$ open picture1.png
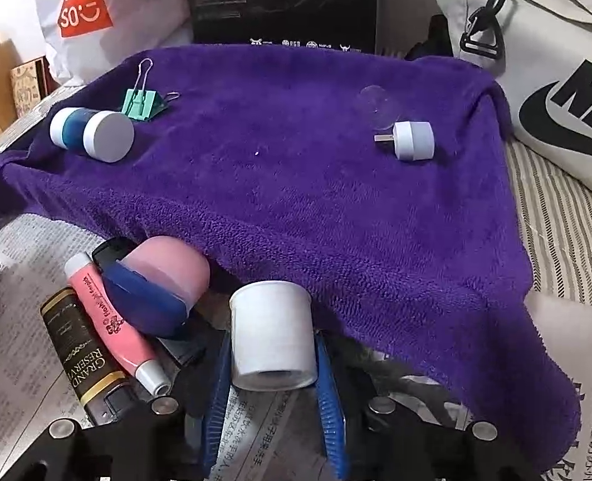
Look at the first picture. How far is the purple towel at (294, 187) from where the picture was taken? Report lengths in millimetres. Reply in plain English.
Looking through the camera, the purple towel at (294, 187) is about 182 mm away.
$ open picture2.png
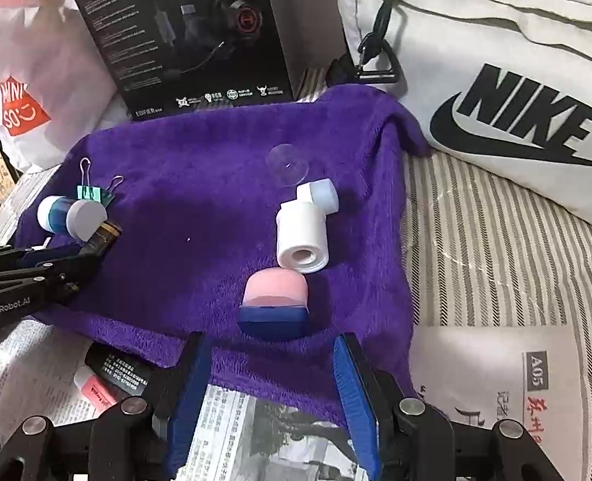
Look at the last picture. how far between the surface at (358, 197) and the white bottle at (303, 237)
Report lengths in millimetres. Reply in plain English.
The Euclidean distance from the surface at (358, 197) to the white bottle at (303, 237) measures 65 mm.
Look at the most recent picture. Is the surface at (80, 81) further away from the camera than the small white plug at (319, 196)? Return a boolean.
True
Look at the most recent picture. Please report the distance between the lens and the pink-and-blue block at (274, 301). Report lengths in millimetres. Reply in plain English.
The pink-and-blue block at (274, 301) lies at roughly 171 mm from the camera.
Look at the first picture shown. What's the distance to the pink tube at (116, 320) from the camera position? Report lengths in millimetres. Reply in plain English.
Relative to the camera, the pink tube at (116, 320) sits at a depth of 123 mm.
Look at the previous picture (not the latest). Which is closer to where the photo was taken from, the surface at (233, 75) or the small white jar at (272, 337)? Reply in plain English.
The surface at (233, 75) and the small white jar at (272, 337) differ in depth, and the closer of them is the small white jar at (272, 337).
